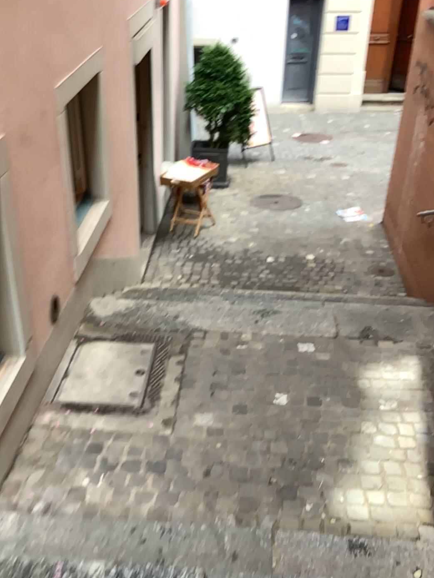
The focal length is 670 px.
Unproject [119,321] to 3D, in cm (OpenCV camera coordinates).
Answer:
(-66, 22, 452)

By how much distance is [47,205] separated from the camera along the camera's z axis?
3.64 m

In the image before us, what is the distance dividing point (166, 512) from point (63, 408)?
0.98 meters

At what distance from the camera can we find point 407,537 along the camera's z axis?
2797mm

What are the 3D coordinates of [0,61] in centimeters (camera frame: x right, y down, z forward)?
(-91, -95, 285)

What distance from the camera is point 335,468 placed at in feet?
10.7

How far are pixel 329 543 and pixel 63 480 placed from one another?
126 centimetres

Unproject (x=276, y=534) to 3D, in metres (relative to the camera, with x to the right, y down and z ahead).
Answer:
(0.24, 1.01, 2.75)

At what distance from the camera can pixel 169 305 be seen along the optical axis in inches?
187

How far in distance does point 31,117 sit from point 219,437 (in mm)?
1860

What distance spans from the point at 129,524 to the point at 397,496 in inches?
49.0

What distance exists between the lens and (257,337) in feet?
14.4

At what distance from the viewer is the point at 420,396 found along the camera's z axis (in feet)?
12.5

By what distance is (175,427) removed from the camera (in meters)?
3.53

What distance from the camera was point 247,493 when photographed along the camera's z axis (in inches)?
122

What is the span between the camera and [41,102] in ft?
11.3
